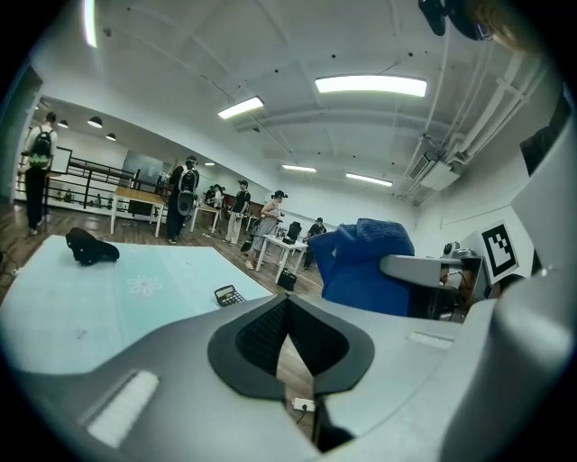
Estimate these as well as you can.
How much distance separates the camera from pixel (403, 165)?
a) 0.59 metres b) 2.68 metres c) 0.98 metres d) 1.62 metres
b) 2.68 metres
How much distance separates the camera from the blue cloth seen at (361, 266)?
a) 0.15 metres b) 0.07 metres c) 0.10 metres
a) 0.15 metres
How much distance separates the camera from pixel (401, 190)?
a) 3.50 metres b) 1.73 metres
a) 3.50 metres
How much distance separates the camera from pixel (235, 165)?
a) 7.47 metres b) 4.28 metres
b) 4.28 metres
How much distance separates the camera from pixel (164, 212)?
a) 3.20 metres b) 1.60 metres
a) 3.20 metres
